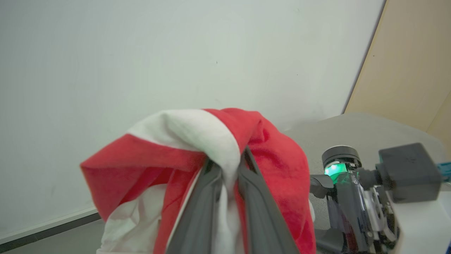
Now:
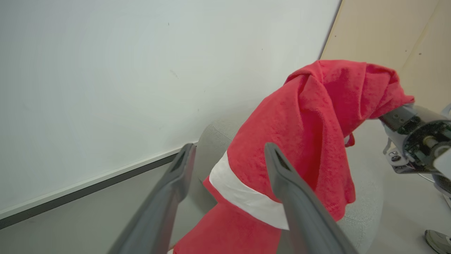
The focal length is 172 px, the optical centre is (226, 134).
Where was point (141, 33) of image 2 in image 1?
[195, 73]
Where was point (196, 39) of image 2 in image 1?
[237, 73]
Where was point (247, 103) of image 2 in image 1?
[283, 125]
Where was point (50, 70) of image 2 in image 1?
[128, 105]
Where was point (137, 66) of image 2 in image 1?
[190, 99]
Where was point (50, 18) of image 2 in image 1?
[132, 68]
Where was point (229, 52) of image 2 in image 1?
[266, 81]
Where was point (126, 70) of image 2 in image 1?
[182, 103]
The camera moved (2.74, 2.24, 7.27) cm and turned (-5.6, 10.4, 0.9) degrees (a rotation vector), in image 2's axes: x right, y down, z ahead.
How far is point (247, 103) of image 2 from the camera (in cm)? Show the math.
Same point in image 1: (283, 125)
Lens distortion: small
With the camera's turn undone = (283, 125) rotated by (5.6, -10.4, -0.9) degrees = (250, 108)
Shift in y = 108 - 103 = 5 px, too small to triangulate
Depth ≈ 110.4 cm
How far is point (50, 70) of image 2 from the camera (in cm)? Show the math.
Same point in image 1: (128, 105)
Lens distortion: too large to triangulate
Depth ≈ 41.4 cm
